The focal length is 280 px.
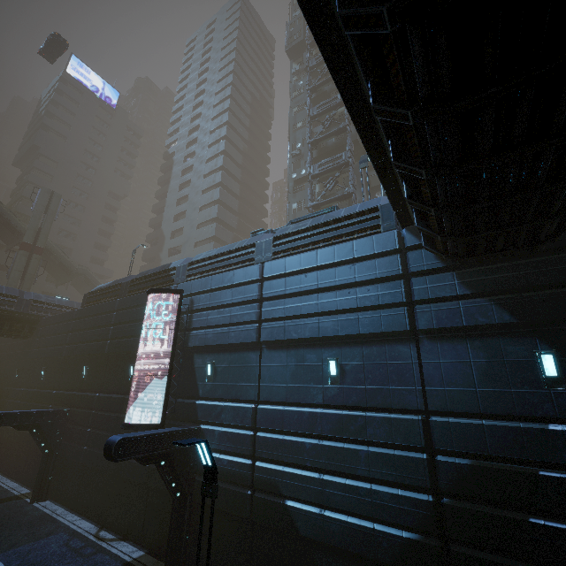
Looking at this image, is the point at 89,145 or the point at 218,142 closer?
the point at 218,142

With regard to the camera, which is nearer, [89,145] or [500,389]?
[500,389]

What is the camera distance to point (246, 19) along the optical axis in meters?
56.9

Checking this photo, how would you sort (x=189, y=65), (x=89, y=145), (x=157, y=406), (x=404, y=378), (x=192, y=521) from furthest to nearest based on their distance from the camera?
1. (x=189, y=65)
2. (x=89, y=145)
3. (x=157, y=406)
4. (x=192, y=521)
5. (x=404, y=378)

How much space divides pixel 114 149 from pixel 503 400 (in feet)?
250

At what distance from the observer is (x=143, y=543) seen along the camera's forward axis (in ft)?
39.8

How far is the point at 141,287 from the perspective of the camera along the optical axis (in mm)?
18672

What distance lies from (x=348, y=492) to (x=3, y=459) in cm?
2786

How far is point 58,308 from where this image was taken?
87.2ft

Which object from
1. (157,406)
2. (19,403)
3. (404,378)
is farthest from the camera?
(19,403)

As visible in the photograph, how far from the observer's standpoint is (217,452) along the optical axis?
11.5 metres

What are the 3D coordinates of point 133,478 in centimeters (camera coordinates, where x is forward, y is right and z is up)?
(1330, -704, -920)

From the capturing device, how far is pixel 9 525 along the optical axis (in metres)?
13.7

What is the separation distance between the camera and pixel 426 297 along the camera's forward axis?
8.76 meters

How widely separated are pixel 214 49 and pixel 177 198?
3387 cm

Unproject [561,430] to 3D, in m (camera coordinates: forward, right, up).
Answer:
(6.43, 6.32, -3.34)

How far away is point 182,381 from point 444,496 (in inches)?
438

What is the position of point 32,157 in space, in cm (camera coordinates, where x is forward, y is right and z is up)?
(5138, -4552, 2272)

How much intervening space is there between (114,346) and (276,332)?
39.6 ft

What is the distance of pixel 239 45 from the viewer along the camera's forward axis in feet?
173

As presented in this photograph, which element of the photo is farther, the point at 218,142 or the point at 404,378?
the point at 218,142

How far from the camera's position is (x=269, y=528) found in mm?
9477

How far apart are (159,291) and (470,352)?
13.6 metres
